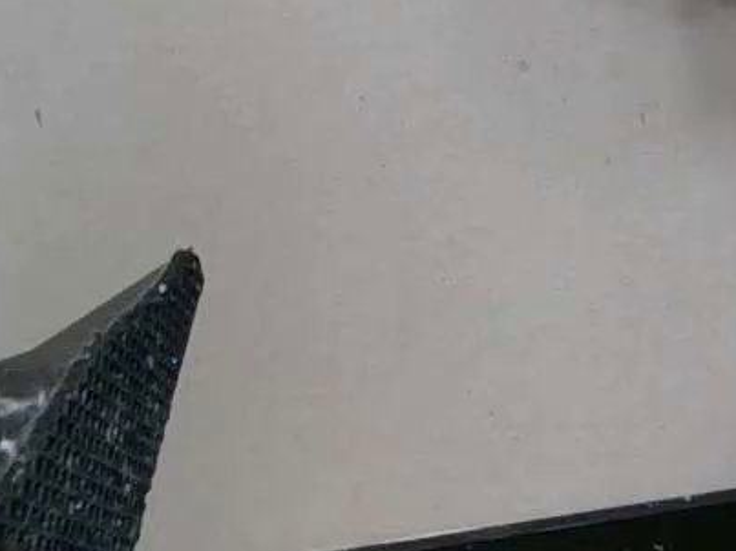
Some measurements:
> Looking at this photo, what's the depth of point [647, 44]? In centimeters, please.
56.3 cm.
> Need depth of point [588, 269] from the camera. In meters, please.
0.620 m.
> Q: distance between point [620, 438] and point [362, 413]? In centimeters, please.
19.4 cm.
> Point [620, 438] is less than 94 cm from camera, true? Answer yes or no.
Yes.
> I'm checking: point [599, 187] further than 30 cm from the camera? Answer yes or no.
Yes.
